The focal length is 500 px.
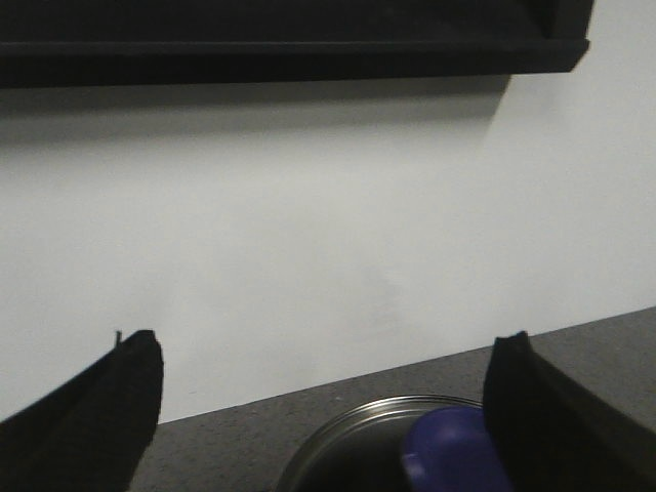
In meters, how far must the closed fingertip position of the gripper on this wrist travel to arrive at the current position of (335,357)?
0.393

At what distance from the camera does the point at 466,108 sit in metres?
0.426

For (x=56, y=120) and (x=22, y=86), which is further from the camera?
(x=56, y=120)

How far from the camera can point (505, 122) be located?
444 millimetres

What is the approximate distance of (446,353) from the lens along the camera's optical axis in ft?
1.814

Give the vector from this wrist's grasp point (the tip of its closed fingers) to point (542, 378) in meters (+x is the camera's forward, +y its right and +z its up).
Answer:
(-0.025, 0.039, 0.006)

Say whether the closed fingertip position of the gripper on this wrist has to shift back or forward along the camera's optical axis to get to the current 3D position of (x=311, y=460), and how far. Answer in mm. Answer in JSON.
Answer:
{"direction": "forward", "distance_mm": 132}

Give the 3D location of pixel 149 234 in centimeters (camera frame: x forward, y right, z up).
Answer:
(37.5, -13.3, -0.6)

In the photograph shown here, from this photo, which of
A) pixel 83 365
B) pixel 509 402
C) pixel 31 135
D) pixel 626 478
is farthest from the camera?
pixel 83 365

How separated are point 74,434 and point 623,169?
56.2 centimetres

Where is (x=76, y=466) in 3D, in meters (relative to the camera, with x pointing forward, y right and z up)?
(0.077, -0.038, -0.036)

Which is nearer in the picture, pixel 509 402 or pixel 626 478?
pixel 626 478

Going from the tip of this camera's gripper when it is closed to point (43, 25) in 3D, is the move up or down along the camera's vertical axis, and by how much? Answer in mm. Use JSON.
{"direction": "up", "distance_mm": 135}

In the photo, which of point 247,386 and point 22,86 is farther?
point 247,386

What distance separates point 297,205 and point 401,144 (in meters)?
0.100

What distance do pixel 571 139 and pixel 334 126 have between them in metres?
0.237

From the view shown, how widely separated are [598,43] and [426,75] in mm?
203

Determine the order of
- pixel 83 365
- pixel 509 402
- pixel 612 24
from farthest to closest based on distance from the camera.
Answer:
pixel 612 24 > pixel 83 365 > pixel 509 402

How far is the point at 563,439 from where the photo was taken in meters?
0.084

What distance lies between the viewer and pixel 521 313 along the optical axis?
563 millimetres

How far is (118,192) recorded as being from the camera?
1.164ft

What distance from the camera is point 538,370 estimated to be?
9.4cm

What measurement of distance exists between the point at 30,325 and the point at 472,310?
0.403 meters

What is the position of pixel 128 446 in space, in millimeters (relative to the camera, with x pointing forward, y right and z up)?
(96, -38, -42)

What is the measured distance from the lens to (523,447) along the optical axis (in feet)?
0.319

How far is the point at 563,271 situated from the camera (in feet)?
1.817

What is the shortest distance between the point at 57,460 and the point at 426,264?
433mm
